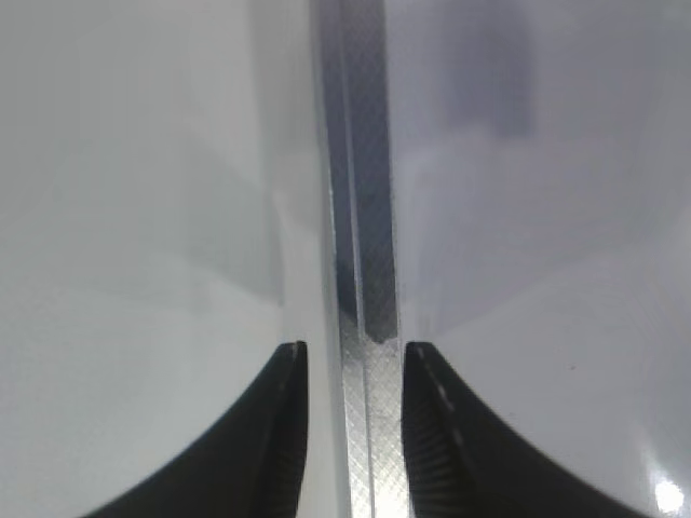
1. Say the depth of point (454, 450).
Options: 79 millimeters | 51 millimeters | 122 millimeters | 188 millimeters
79 millimeters
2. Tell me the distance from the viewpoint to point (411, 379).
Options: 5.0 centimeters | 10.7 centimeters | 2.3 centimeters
10.7 centimeters
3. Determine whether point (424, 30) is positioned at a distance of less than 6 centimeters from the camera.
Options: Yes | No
No
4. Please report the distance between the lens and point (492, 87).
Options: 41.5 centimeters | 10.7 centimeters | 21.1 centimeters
10.7 centimeters
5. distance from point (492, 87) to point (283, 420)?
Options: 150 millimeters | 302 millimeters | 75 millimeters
75 millimeters
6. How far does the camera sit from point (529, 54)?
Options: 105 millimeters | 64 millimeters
105 millimeters
